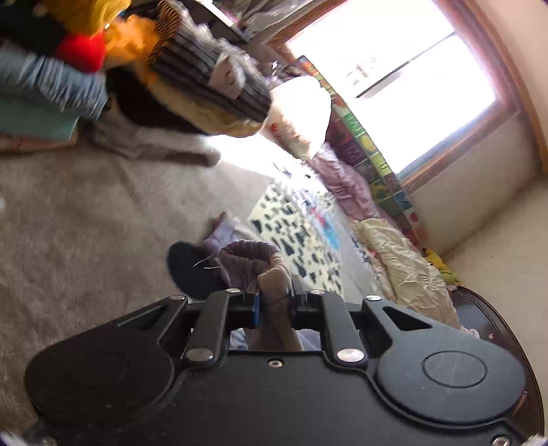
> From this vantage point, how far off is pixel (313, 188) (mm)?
Pixel (313, 188) sits about 1052 millimeters away.
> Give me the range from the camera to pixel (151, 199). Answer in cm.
26.6 centimeters.
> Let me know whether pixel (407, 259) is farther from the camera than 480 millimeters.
yes
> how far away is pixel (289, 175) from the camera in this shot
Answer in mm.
It's roughly 864 millimeters from the lens.
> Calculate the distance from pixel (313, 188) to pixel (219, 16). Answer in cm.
Straight line: 107.3 centimeters.
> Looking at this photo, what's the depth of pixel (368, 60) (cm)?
Depth: 151.4 centimeters.
